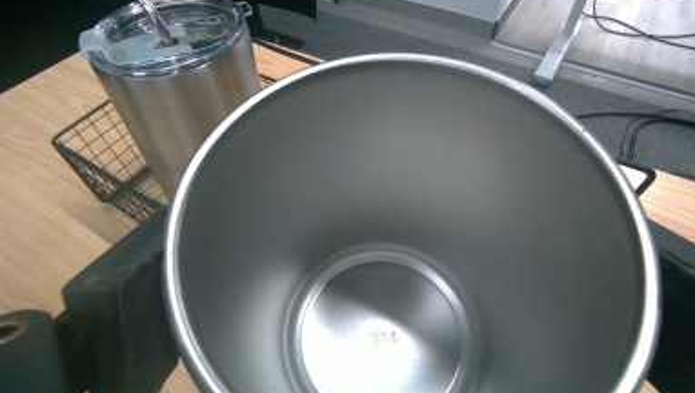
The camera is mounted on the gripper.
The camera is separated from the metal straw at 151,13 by 21.6 cm.
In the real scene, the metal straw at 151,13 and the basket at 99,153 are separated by 23.6 cm, point to point.
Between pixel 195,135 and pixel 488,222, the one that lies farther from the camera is pixel 195,135.
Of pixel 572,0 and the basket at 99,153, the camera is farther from pixel 572,0.
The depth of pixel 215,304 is 7.7 cm.
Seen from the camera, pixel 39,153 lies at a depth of 40.2 cm.
